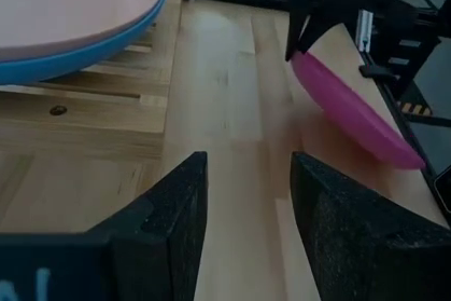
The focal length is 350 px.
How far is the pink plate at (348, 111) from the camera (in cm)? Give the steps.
Real size ≈ 16.7 cm
Edges: (292, 60), (410, 168)
Size in the image = √((410 − 292)² + (168 − 60)²) = 160 px
Depth = focal length × real size ÷ size in the image = 350 × 16.7 ÷ 160 = 36.5 cm
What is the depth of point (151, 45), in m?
0.239
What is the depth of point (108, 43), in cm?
16.4
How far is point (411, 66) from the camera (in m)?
0.784
